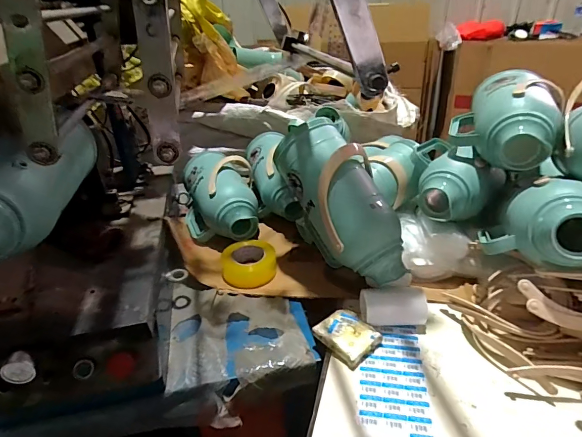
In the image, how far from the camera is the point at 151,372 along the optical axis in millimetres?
610

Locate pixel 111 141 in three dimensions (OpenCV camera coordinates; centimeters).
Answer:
(-49.6, -21.2, 104.2)

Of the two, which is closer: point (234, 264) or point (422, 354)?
point (422, 354)

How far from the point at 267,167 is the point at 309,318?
454 millimetres

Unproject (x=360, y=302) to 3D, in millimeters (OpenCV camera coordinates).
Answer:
(138, 166, 745)

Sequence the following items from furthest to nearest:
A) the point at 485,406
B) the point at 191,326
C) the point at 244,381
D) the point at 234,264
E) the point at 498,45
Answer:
1. the point at 498,45
2. the point at 234,264
3. the point at 191,326
4. the point at 244,381
5. the point at 485,406

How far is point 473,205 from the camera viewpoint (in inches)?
30.54

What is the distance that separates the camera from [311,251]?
3.075 ft

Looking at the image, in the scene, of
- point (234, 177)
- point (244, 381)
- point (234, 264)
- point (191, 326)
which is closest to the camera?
point (244, 381)

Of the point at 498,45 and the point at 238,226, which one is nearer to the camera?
the point at 238,226

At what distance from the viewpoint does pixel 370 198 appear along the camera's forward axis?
0.717 meters

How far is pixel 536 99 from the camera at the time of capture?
2.345ft

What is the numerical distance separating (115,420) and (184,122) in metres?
0.910

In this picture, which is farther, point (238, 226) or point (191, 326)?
point (238, 226)

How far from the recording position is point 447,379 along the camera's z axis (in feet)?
2.046

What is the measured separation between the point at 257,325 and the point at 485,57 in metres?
2.158

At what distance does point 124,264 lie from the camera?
680 mm

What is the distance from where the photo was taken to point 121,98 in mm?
618

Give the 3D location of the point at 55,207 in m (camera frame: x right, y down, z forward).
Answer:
(-0.325, -0.015, 0.520)

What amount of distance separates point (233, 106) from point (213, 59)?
158 mm

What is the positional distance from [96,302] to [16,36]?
39.8 cm

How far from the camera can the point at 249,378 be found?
2.177ft

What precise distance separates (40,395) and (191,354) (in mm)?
233
